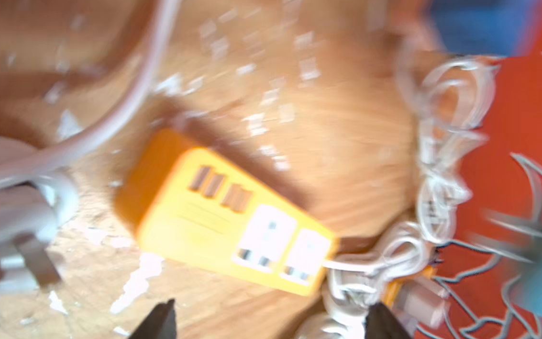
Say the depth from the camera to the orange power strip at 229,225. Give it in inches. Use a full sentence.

The range from the camera to the orange power strip at 229,225 is 6.8 in.

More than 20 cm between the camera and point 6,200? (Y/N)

N

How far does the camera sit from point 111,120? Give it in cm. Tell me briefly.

Along the camera's viewing axis, point 111,120 is 12.3 cm out.

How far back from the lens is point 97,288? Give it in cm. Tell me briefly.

Along the camera's viewing axis, point 97,288 is 16.7 cm out.

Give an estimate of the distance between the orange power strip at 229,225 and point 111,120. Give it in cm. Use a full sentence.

distance from the orange power strip at 229,225 to point 111,120 is roughly 7.8 cm

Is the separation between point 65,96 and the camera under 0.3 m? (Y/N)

Y

